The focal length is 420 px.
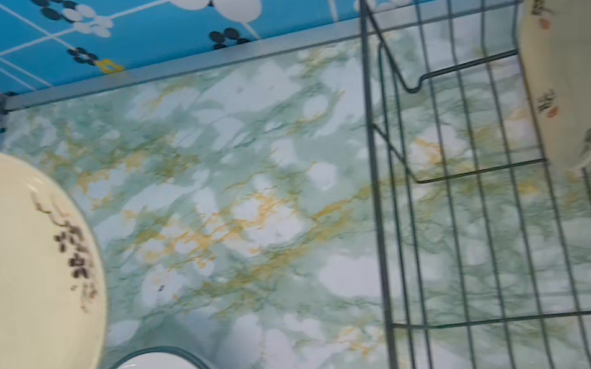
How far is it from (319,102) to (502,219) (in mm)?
214

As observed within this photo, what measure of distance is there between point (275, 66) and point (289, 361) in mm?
301

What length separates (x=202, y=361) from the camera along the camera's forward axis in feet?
1.24

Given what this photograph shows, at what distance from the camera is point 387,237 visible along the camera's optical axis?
38.2cm

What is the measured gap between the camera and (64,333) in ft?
0.74

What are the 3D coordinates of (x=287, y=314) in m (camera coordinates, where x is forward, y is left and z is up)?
(0.393, 0.006, -0.117)

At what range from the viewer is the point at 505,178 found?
1.177 feet

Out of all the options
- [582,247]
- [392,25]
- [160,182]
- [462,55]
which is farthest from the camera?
[160,182]

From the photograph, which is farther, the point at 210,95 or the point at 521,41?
the point at 210,95

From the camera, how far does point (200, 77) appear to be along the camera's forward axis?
1.725 ft

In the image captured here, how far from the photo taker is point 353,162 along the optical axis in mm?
418

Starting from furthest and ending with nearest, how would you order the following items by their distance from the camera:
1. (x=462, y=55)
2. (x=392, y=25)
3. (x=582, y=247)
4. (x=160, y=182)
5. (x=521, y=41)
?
1. (x=160, y=182)
2. (x=392, y=25)
3. (x=462, y=55)
4. (x=521, y=41)
5. (x=582, y=247)

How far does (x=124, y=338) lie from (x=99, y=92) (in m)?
0.31

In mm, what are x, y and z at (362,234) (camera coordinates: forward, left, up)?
(391, -66, -45)

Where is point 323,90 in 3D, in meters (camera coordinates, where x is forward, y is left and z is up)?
(0.455, -0.033, 0.094)

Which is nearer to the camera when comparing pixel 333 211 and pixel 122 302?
pixel 333 211

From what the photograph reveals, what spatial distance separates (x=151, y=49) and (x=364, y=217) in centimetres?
36.7

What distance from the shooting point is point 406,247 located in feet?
1.22

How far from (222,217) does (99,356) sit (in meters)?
0.25

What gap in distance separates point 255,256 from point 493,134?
253 millimetres

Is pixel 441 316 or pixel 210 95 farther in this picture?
pixel 210 95

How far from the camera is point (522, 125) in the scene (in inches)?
14.40

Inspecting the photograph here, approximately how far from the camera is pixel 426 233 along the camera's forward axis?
0.37 m
